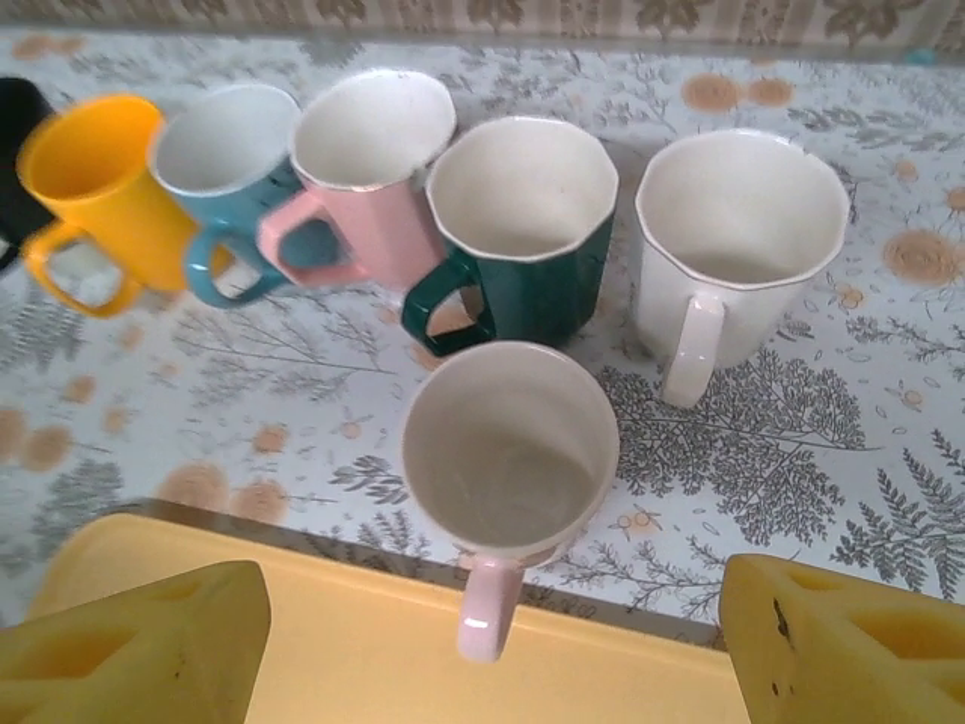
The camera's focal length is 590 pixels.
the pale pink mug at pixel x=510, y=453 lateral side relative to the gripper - Right
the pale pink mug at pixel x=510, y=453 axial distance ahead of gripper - 0.186m
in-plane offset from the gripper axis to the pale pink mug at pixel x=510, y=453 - 0.012m to the right, 0.100m down
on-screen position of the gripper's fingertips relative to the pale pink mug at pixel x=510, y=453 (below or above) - Below
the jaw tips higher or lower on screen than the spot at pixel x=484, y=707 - Higher
